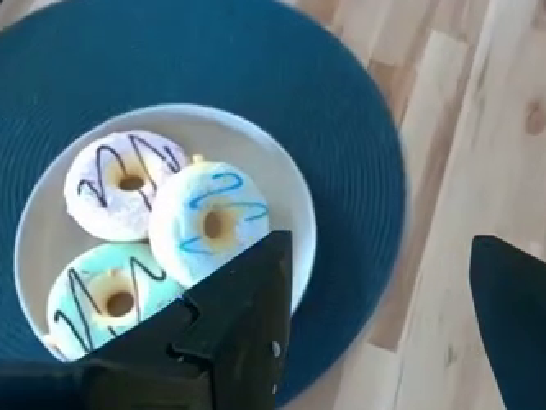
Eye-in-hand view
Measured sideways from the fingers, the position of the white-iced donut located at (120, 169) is 16.9 cm to the left.
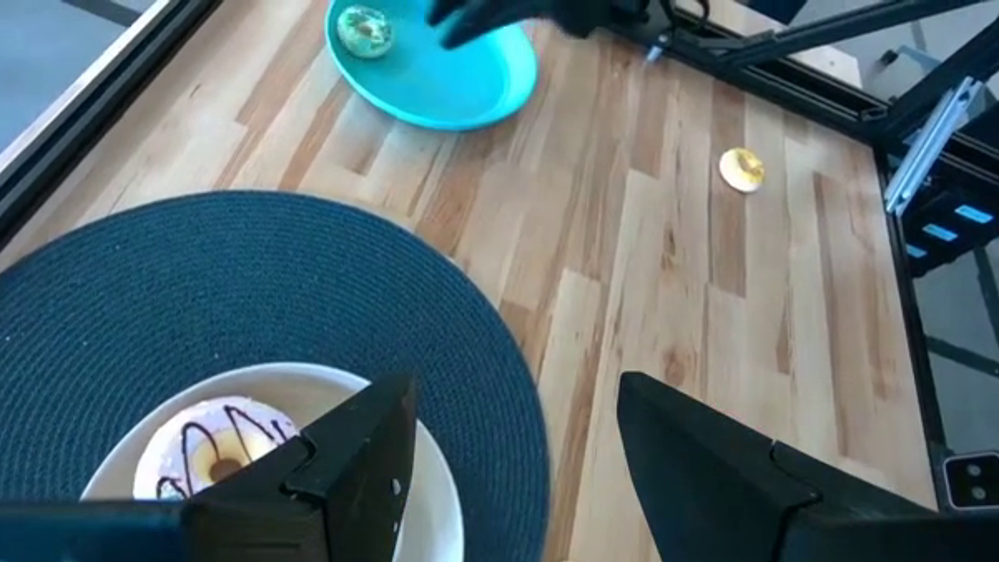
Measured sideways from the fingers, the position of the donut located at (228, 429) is 15.0 cm to the left.
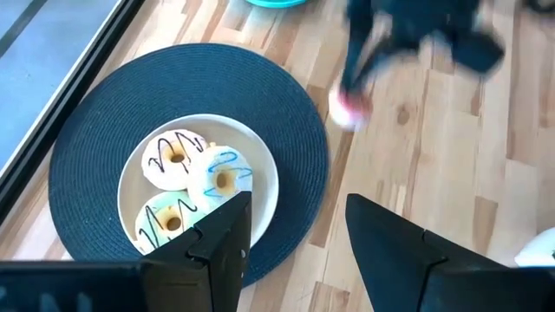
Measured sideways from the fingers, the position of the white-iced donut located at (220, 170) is 8.2 cm to the left.
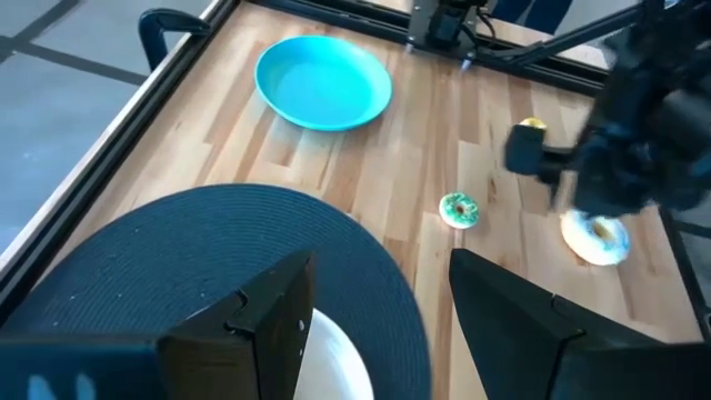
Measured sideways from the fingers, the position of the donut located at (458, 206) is 11.8 cm to the right.
